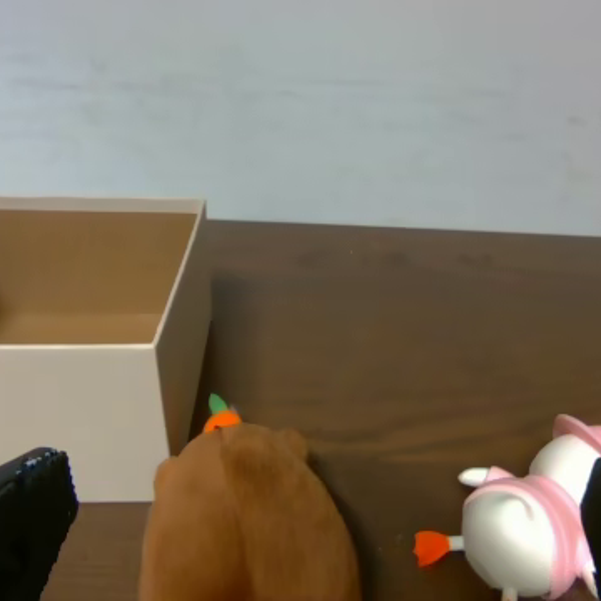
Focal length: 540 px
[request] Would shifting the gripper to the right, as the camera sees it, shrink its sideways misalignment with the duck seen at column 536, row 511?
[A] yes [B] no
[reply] [A] yes
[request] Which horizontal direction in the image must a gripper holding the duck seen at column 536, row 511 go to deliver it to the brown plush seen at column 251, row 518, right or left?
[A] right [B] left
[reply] [B] left
